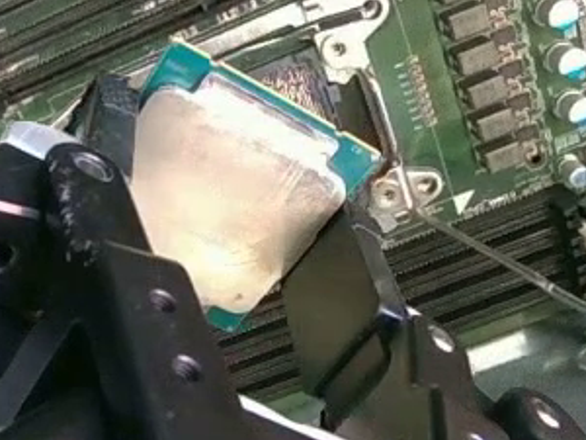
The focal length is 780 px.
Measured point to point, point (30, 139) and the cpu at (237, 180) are 0.040 metres apart.
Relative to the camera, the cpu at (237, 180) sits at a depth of 0.142 metres.
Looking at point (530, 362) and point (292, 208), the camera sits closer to point (292, 208).
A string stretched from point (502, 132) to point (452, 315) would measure 0.065 metres.
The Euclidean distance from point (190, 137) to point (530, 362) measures 0.167 metres.
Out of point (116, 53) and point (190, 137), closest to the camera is point (190, 137).
